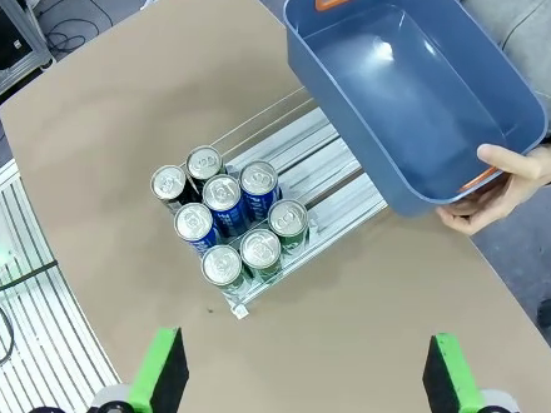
### the depth at point <304, 329>?
About 66.7 cm from the camera.

### For point <10, 10> and point <448, 265>, how much farther from the camera is the first?
Around 79.2 cm, I think.

### Looking at this photo, what's the depth of point <6, 343>?
Somewhere near 81.0 cm.

### How far does the camera sit from point <197, 282>?
It's roughly 70.1 cm from the lens.

### i need the depth for point <336, 174>
Depth: 73.8 cm.

